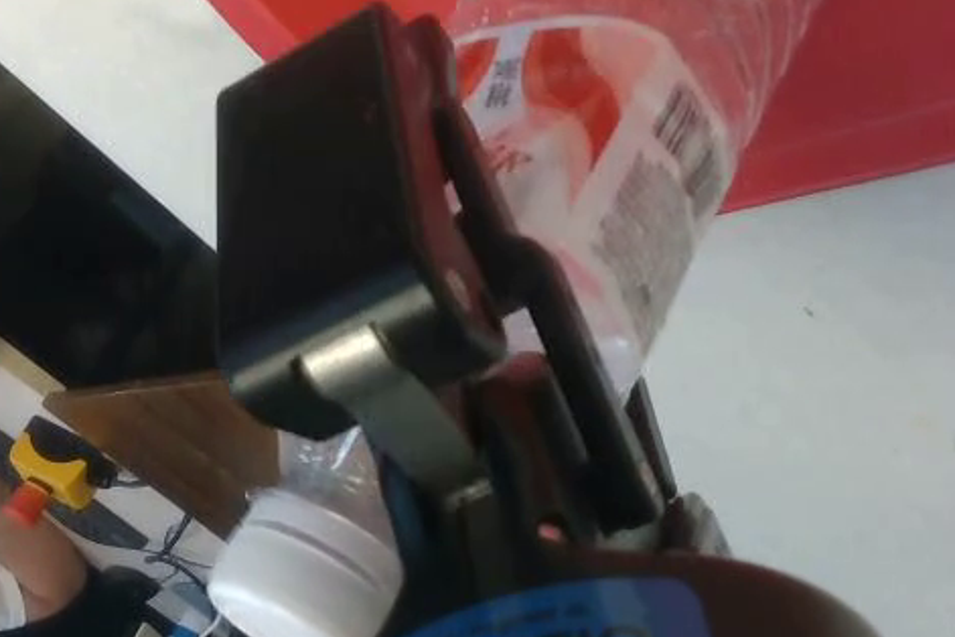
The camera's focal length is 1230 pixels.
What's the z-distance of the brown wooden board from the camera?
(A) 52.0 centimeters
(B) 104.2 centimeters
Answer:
B
